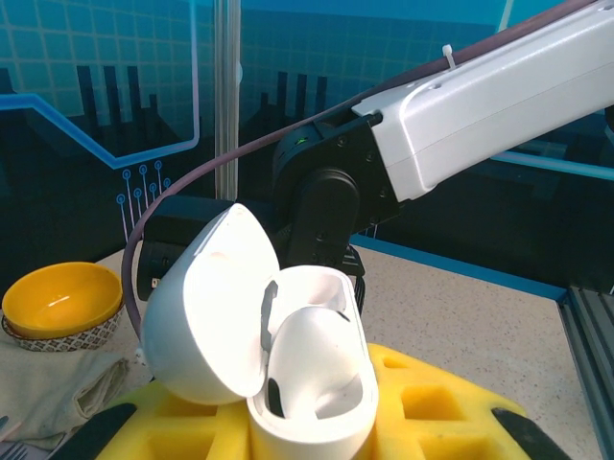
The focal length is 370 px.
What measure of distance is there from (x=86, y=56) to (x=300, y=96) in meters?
0.377

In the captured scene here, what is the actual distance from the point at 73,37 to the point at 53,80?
6.5cm

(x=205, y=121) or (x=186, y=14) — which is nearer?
(x=186, y=14)

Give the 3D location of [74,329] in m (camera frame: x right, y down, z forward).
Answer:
(-0.233, 0.100, 0.370)

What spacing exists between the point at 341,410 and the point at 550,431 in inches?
17.75

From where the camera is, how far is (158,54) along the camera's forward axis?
2.075 feet

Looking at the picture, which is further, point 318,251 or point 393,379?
point 318,251

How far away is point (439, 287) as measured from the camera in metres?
0.627

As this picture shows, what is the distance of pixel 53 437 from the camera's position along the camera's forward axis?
324 millimetres

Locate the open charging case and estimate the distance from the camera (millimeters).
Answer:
[313, 382], 64 millimeters

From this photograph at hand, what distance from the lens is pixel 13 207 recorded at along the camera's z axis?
48.0cm

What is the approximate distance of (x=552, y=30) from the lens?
0.198 meters

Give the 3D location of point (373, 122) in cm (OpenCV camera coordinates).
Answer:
(3.4, -5.5, 19.3)

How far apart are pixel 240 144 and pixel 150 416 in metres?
0.824

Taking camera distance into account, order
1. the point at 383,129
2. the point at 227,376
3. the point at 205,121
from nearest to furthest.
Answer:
1. the point at 227,376
2. the point at 383,129
3. the point at 205,121

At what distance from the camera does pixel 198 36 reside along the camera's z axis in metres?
0.702

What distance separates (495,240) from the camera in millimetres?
694

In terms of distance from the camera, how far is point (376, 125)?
194 mm
